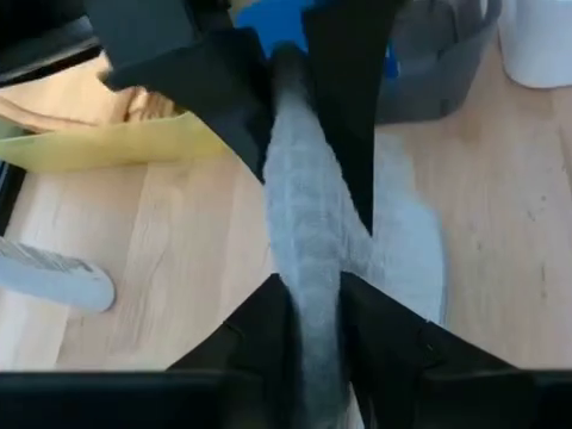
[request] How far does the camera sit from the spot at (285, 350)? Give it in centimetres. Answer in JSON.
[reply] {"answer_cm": 7.9}
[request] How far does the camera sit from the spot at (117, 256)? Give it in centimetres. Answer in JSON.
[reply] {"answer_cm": 33.2}
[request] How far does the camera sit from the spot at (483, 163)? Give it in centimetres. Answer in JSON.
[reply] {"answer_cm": 27.3}
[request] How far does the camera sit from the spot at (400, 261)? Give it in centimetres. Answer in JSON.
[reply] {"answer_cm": 25.6}
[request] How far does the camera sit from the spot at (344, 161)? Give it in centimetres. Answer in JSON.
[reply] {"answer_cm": 11.2}
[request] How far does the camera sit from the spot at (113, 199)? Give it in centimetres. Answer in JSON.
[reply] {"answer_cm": 35.8}
